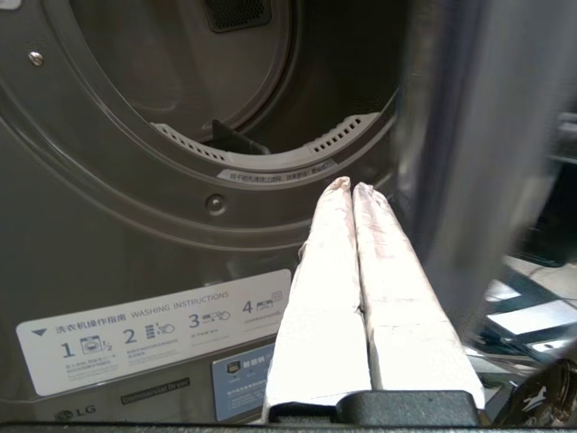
the instruction label at pixel (153, 337) z-depth (metres)	0.452
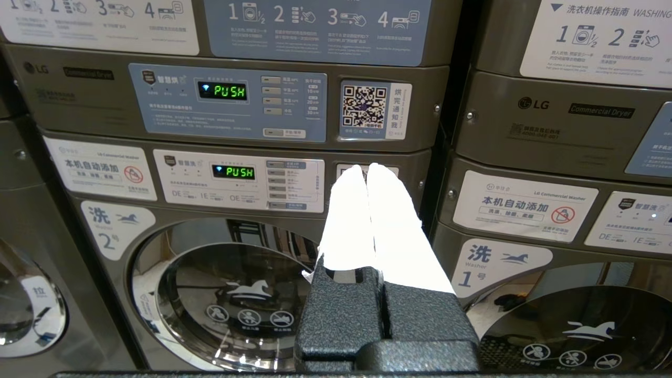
the spot at (202, 58) z-depth (metres)	0.469
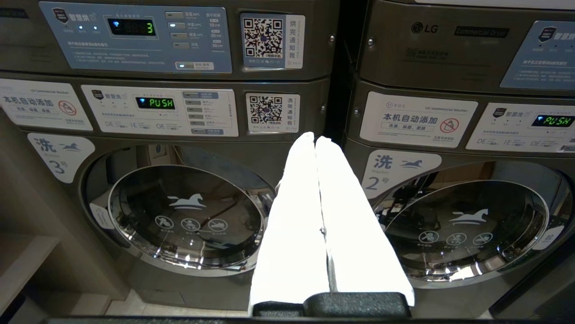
the spot at (550, 181) z-depth (metres)	0.648
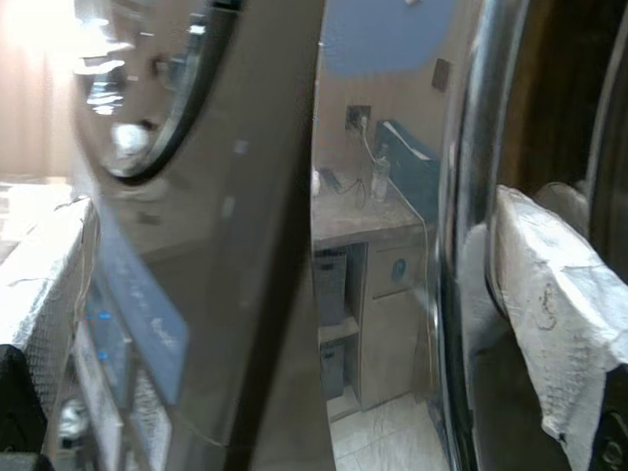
the spot at (253, 95) z-depth (metres)	0.327
